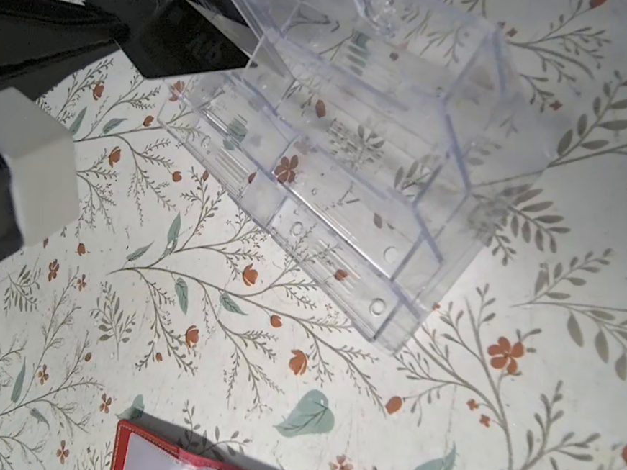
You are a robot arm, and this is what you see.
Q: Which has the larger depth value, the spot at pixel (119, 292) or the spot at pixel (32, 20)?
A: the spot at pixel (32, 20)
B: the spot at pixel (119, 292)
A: B
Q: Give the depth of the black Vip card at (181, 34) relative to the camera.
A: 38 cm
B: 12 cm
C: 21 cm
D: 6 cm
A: C
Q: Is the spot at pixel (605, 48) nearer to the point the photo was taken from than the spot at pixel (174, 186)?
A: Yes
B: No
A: A
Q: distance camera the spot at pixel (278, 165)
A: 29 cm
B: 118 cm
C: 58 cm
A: A
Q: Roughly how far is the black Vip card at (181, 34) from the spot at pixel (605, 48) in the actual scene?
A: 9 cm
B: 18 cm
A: B
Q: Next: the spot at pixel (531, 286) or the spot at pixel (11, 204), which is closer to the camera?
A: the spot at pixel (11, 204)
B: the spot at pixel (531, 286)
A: A
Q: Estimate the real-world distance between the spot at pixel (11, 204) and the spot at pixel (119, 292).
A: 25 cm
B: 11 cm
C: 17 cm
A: A
